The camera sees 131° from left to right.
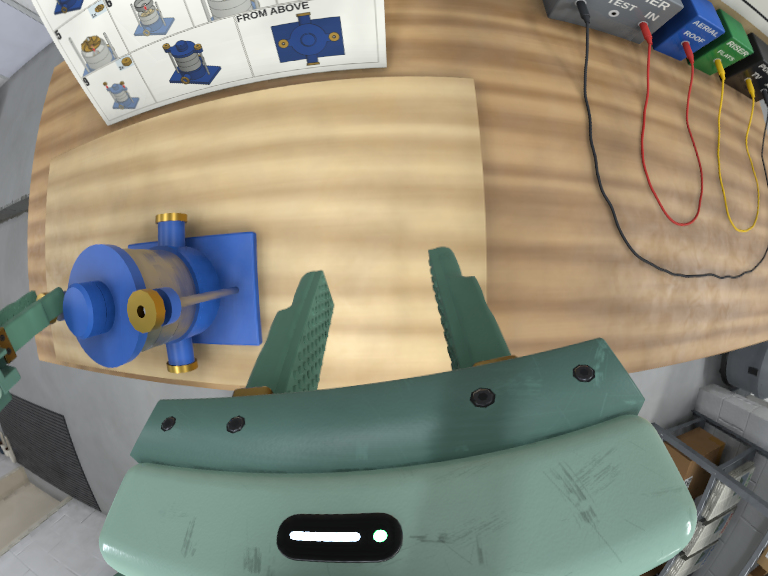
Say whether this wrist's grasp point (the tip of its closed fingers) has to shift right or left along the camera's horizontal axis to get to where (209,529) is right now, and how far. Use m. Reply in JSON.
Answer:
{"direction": "left", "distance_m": 0.027}

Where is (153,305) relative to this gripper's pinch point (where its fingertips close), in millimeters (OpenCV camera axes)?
(-149, 16, 32)

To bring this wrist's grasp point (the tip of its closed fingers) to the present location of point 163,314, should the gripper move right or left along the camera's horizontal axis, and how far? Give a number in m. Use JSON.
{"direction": "left", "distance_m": 0.147}

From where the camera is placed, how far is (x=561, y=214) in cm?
34.4

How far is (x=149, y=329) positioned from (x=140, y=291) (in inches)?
1.03

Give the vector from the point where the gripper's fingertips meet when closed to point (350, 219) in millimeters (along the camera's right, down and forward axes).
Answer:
(-32, -66, 188)

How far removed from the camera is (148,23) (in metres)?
0.228

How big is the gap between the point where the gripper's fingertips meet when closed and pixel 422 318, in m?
0.203

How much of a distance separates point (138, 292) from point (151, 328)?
0.086 feet

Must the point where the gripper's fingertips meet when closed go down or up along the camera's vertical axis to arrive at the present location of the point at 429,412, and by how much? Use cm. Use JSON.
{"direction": "down", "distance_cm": 2.7}

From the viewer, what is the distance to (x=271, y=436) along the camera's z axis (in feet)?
0.192

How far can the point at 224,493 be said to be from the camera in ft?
0.154

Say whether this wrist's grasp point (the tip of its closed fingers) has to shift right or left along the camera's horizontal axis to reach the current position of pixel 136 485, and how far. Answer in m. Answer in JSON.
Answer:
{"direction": "left", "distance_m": 0.050}

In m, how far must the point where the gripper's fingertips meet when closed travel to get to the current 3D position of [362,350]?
0.213

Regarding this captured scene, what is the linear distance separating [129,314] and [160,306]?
2.8 cm

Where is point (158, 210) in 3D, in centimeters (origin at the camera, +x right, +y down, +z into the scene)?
(-28.1, -9.7, 34.6)

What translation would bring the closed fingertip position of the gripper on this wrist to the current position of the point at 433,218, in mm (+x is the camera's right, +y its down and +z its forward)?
(53, -67, 185)

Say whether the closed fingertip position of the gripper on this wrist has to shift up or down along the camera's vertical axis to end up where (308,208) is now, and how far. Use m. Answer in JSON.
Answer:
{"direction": "up", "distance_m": 0.079}

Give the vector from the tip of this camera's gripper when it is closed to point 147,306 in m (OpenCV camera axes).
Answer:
(-0.155, 0.017, 0.033)

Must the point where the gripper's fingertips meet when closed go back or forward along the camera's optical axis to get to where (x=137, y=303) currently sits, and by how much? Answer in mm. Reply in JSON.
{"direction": "forward", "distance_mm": 33}
